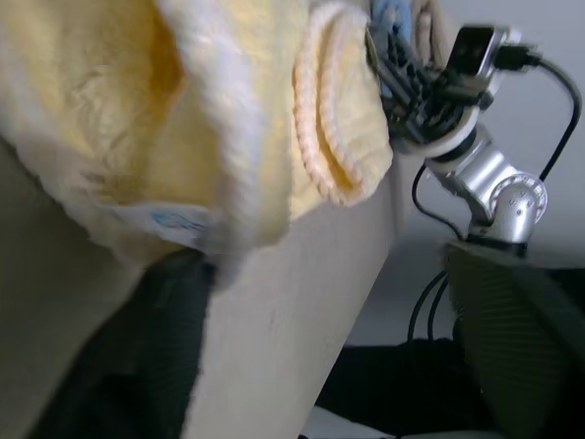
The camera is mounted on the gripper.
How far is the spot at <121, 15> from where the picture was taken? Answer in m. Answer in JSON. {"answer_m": 0.083}
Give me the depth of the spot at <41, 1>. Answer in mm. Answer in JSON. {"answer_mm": 79}
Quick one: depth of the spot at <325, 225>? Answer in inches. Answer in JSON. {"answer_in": 9.8}
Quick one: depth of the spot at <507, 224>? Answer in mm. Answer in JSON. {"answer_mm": 369}
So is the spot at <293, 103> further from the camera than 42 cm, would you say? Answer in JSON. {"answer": false}
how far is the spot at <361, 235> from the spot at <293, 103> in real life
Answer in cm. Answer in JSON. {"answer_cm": 17.0}
